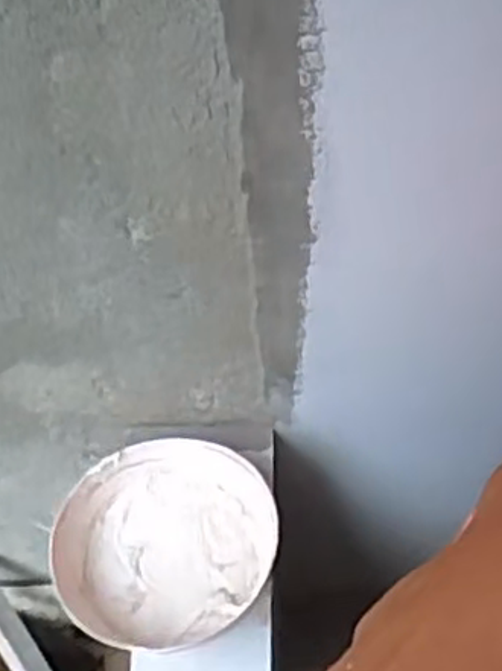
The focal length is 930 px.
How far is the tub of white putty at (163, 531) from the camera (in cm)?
80.4
